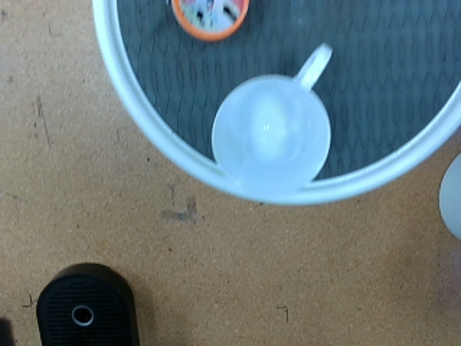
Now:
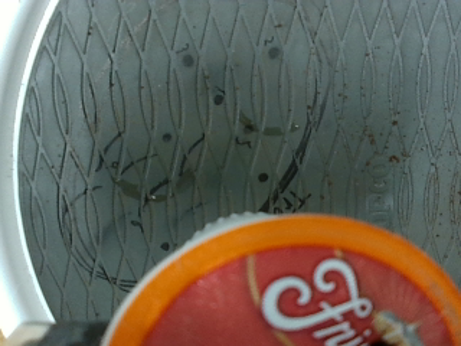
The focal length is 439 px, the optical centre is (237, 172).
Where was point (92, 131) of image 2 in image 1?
out of view
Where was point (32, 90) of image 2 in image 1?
out of view
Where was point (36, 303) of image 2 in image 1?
[125, 67]
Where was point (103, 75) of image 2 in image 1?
out of view
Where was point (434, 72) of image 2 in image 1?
out of view
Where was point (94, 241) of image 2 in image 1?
[153, 33]
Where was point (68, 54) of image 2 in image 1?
out of view
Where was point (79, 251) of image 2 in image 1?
[146, 39]
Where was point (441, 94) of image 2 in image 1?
out of view
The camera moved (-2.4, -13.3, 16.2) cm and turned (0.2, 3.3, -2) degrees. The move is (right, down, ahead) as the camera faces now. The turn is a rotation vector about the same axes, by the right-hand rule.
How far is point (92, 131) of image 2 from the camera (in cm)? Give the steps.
In image 1: out of view, so can't triangulate
Depth ≈ 16.0 cm
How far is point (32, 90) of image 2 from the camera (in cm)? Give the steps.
In image 1: out of view, so can't triangulate
Depth ≈ 15.6 cm
